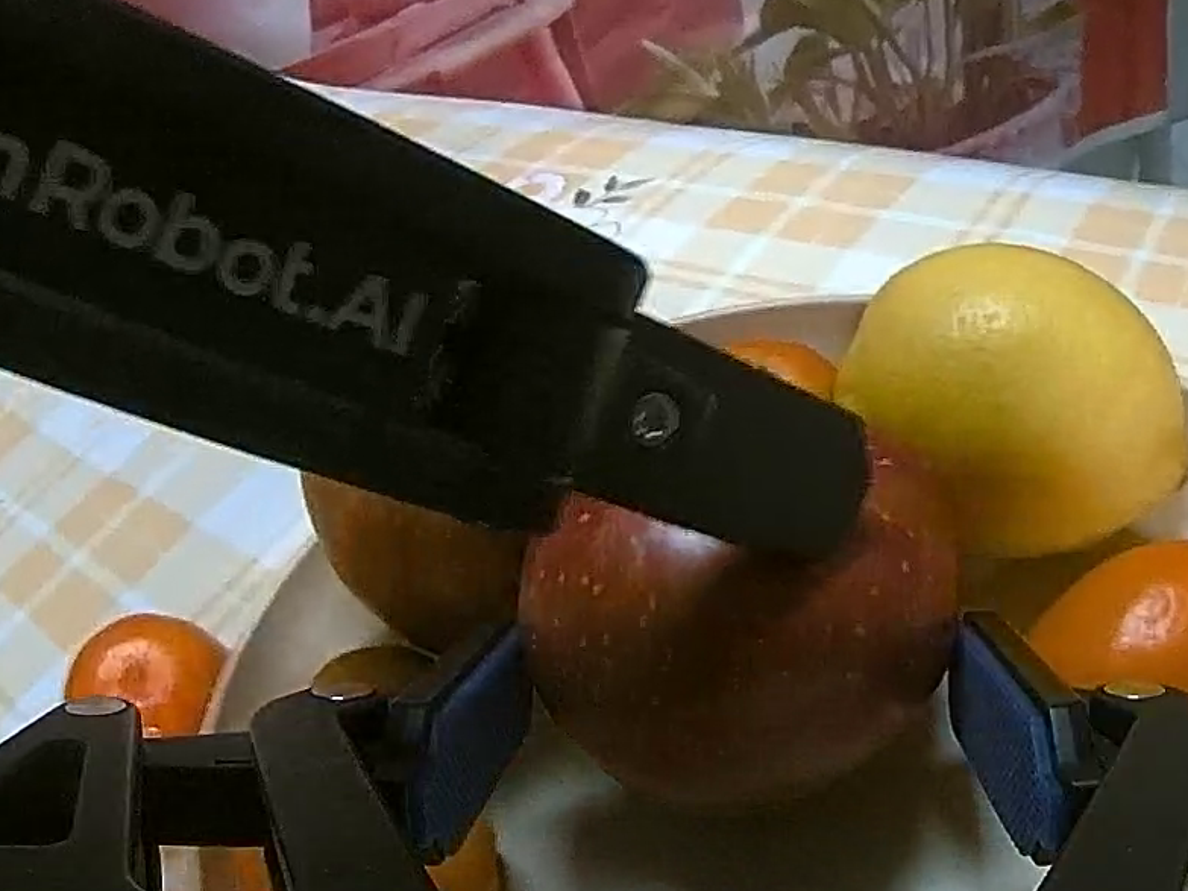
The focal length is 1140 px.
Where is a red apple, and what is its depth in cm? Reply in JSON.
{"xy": [719, 676], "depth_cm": 12.0}
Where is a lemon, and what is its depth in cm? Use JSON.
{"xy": [999, 360], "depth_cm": 17.5}
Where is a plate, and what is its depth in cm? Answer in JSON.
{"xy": [888, 861], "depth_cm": 16.4}
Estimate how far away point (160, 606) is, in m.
0.243
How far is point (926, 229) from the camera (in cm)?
31.6
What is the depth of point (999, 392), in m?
0.173
